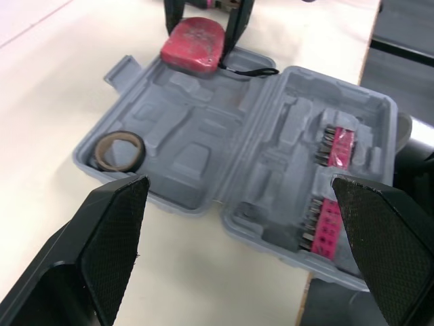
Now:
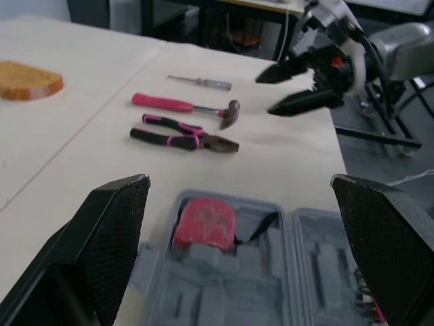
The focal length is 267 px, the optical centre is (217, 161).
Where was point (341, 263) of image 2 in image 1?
[316, 120]
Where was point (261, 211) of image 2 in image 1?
[255, 62]
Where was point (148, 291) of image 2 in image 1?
[123, 92]
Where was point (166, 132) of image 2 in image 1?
out of view
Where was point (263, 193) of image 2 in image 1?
[266, 54]
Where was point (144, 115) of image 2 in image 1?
out of view
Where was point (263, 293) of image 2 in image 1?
[225, 122]
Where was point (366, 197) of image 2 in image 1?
on the gripper
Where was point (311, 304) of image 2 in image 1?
[263, 135]
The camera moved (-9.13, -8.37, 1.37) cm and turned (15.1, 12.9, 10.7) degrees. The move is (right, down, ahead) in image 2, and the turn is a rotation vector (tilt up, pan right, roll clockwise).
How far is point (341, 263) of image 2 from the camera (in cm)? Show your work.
Same point in image 1: (316, 120)
Lens distortion: small
With the camera's turn undone = (316, 120) rotated by (-15.1, -12.9, -10.7) degrees = (249, 180)
Parallax in x = 249 − 341 = -92 px
Pixels from centre = 249 − 217 = 32 px
Depth = (focal length × move right − pixels from centre × move ahead) ÷ parallax = (267 × (-9.13) − 32 × 1.37) ÷ (-92) = (-2437.71 − 43.84) ÷ (-92) = -2481.55 ÷ (-92) = 27.0 cm
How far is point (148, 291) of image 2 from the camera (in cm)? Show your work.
Same point in image 1: (123, 92)
Lens distortion: small
With the camera's turn undone = (123, 92) rotated by (-15.1, -12.9, -10.7) degrees = (46, 186)
Parallax in y = 186 − 291 = -105 px
Pixels from centre = 186 − 161 = 25 px
Depth = (focal length × move down − pixels from centre × move ahead) ÷ parallax = (267 × (-8.37) − 25 × 1.37) ÷ (-105) = (-2234.79 − 34.25) ÷ (-105) = -2269.04 ÷ (-105) = 21.6 cm
